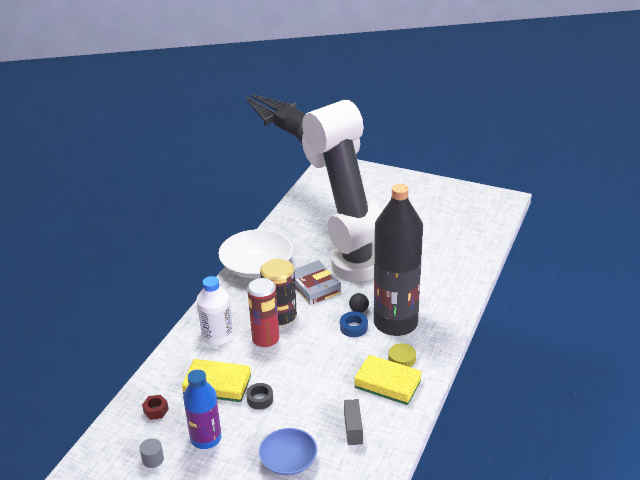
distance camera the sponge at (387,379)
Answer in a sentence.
It's about 1.56m away.
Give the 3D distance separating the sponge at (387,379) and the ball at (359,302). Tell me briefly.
Best guess: 0.21m.
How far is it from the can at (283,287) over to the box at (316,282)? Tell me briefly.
Roughly 0.14m in a straight line.
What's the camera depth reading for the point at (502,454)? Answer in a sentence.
The point at (502,454) sits about 2.35m away.
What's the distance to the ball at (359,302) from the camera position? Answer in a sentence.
I'd say 1.72m.
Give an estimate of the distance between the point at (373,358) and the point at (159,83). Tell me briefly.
Approximately 2.96m.
